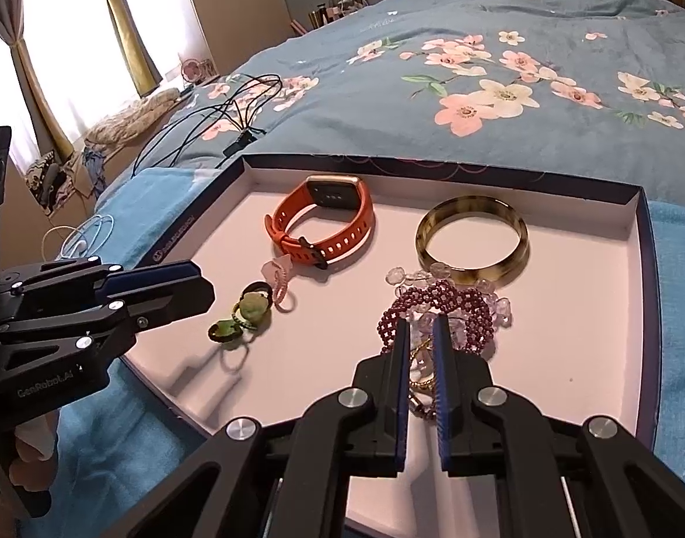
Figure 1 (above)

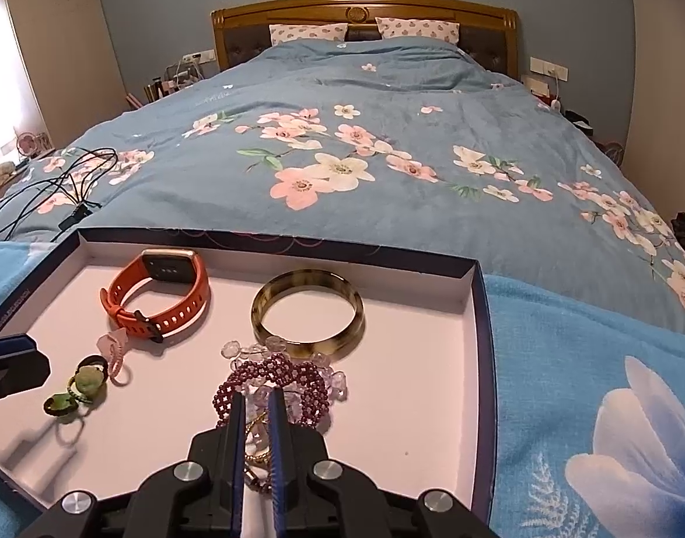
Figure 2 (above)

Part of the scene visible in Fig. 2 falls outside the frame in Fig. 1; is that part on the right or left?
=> right
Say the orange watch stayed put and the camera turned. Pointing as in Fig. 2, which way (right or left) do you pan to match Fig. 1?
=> left
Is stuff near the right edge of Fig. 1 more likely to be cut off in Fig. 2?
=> no
